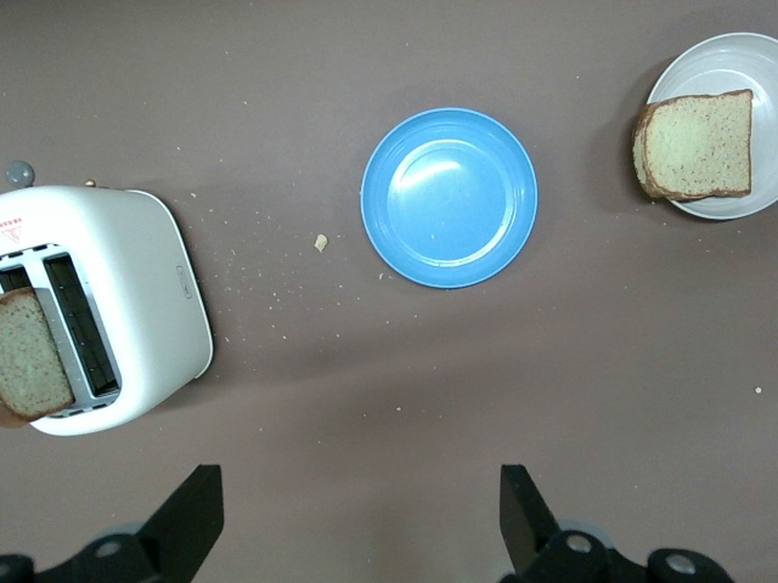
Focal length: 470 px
Identify the smaller object in real life: the blue plate at (x=450, y=185) or the slice at (x=693, y=139).
Answer: slice
which direction does the slice at (x=693, y=139) have to move sideways to be centered in the pic?
Answer: left
When the slice at (x=693, y=139) is moved to the blue plate at (x=450, y=185), does it go right or left in the photo?
Answer: left
